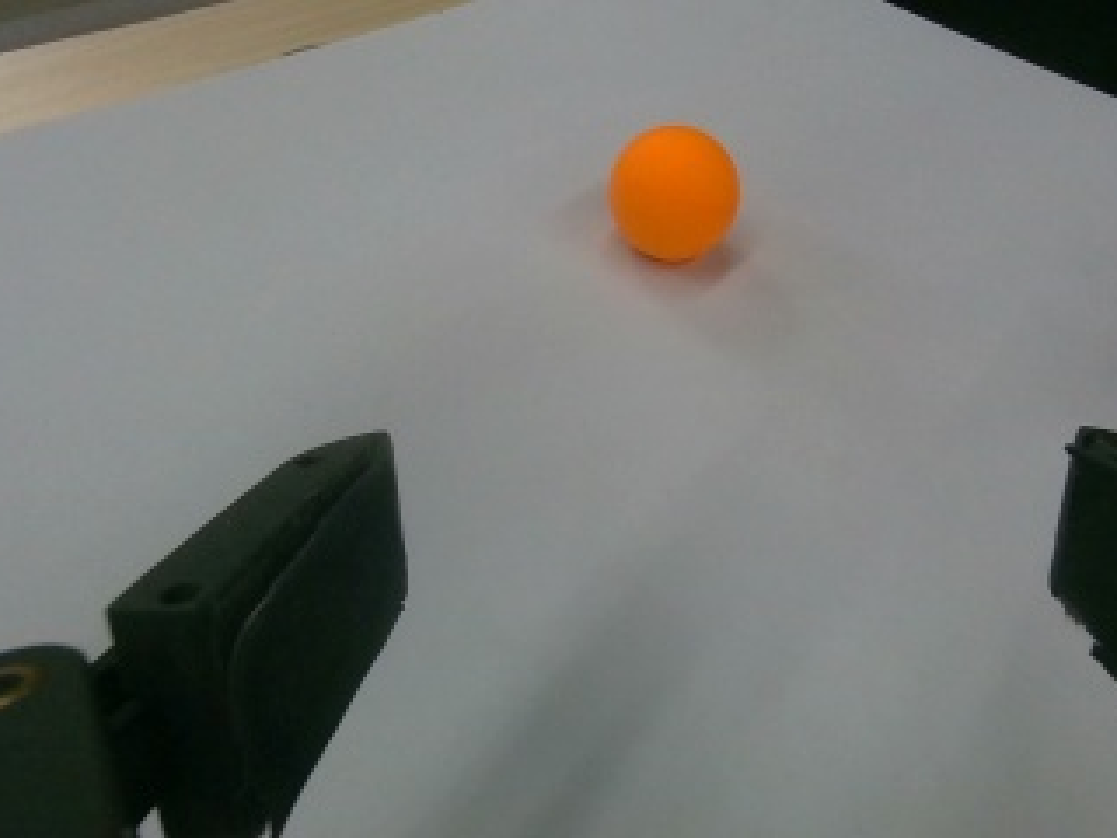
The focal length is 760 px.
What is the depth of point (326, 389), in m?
0.193
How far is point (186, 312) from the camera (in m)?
0.204
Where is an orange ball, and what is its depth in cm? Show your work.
Location: (675, 179)
Endpoints: (673, 127), (673, 260)
Size in the image = 260 - 127 = 133 px
Actual size: about 3.8 cm
Depth = focal length * actual size / size in the image = 760 * 3.8 / 133 = 21.7 cm
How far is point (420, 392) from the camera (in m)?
0.196
